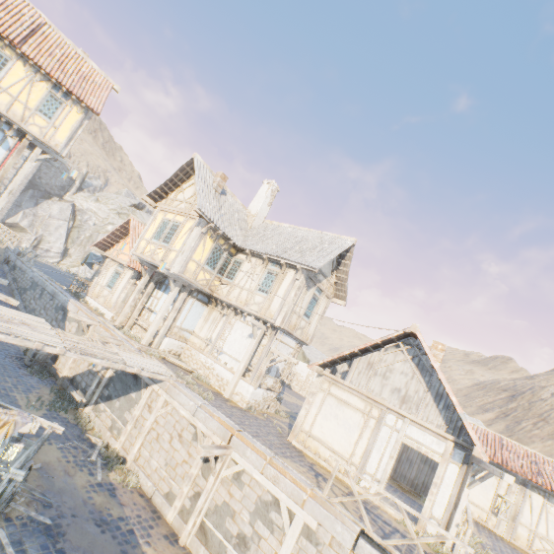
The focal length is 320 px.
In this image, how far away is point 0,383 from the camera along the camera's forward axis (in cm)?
1229

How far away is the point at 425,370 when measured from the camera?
11532 millimetres

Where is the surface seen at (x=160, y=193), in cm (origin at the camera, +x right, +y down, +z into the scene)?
(-648, -459, 1719)

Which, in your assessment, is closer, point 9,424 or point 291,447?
point 9,424

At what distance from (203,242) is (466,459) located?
13417mm

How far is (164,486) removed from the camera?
10387 mm

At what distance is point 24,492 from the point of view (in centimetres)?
797

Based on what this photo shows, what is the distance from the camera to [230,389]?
14446 millimetres

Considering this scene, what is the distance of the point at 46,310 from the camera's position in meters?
18.6

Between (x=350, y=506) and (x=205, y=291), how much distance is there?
1130 cm

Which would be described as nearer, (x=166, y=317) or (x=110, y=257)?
(x=166, y=317)

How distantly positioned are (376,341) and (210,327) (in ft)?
29.6

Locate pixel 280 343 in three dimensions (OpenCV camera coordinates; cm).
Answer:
(13, 331, 1565)

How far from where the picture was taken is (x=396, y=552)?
727cm

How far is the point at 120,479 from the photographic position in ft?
33.7

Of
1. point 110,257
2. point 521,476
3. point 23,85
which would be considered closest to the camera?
point 23,85

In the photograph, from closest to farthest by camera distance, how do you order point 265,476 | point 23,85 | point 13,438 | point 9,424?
point 9,424
point 13,438
point 265,476
point 23,85

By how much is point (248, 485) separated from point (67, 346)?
22.4 feet

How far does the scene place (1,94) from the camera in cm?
1462

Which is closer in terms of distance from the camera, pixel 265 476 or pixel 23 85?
pixel 265 476

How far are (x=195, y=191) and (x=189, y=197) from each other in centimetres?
44

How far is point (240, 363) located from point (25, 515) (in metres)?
8.79

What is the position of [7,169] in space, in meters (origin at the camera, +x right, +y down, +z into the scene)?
(-13.73, -5.48, 15.53)
